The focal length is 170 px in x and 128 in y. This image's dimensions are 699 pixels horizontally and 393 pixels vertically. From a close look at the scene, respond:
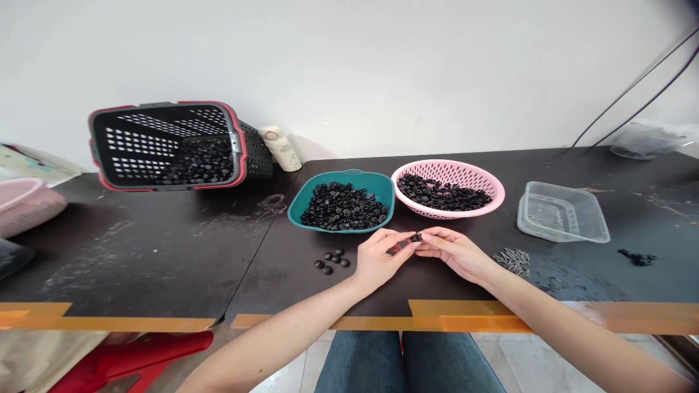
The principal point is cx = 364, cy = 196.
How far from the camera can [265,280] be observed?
0.325 meters

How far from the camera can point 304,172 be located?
609 mm

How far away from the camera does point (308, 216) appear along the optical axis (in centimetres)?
37.7

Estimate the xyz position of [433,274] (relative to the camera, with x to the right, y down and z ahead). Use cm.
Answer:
(13.0, 19.5, 32.6)

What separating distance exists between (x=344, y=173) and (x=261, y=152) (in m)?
0.276

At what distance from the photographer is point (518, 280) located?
23.5 cm

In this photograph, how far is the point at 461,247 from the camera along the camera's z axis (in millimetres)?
254

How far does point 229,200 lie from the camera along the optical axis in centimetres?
51.6

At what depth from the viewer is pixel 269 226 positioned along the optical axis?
42.3 cm

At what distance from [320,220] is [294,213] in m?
0.060

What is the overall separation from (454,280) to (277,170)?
0.625m

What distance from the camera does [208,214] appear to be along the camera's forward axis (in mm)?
478

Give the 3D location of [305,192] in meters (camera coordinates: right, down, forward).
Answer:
(-0.139, -0.012, 0.403)

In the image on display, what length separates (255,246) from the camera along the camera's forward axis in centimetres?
38.6

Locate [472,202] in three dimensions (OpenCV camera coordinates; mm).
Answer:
(238, 15, 382)

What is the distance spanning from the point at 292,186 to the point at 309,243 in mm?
265

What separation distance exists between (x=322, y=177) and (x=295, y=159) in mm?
201

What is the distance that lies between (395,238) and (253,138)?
1.639ft
